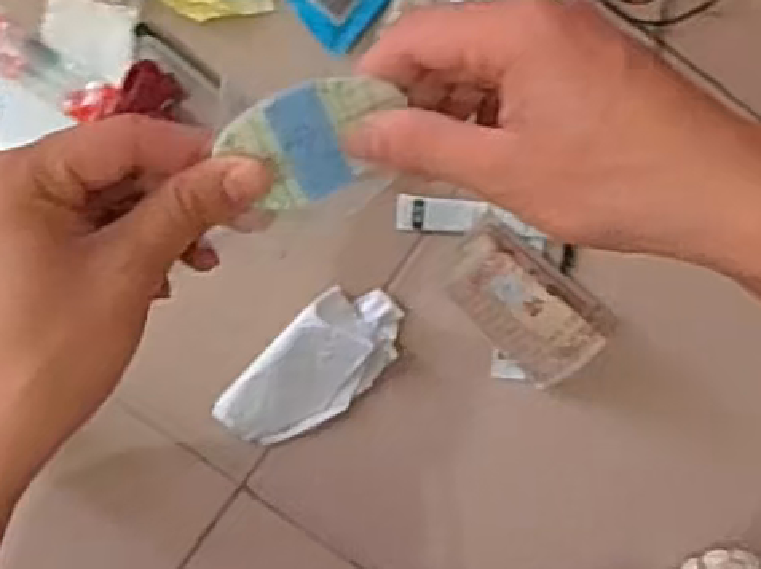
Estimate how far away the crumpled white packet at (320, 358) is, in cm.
68.8
